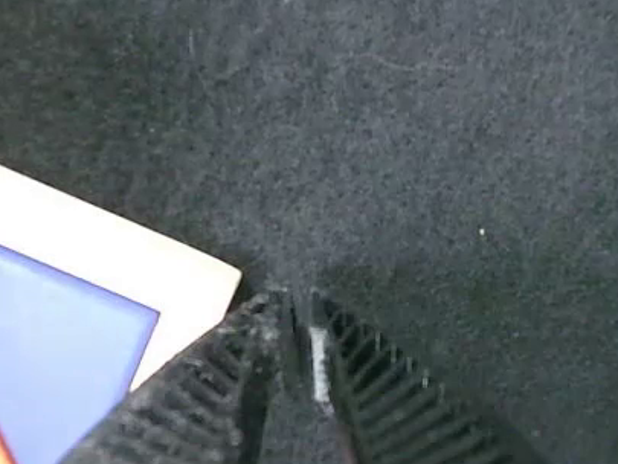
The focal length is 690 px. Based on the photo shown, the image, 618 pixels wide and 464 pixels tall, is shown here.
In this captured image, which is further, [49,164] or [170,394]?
[49,164]

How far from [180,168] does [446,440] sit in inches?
2.65

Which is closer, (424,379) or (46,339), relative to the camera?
(424,379)

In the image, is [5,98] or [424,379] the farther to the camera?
[5,98]

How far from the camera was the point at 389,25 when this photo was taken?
12.1cm

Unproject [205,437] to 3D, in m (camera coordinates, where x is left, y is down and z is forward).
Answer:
(0.014, 0.028, 0.095)

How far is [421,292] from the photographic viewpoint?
0.132 metres

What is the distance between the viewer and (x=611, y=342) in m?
0.133

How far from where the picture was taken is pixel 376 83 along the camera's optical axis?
0.123 meters

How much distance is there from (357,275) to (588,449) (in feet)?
0.195

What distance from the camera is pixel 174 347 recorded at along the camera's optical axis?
0.129 metres

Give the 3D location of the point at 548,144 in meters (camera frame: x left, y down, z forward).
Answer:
(-0.044, -0.016, 0.125)

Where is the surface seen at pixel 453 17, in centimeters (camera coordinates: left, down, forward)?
(-2.6, -3.8, 12.0)

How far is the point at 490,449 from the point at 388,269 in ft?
0.151

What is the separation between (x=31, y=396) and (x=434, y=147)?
0.085m

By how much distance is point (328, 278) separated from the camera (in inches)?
5.19

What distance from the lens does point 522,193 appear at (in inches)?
5.00

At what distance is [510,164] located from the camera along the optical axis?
0.413 ft

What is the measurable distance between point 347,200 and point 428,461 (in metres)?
0.053

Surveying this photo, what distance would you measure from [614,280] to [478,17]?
0.183ft

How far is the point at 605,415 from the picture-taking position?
0.448 feet
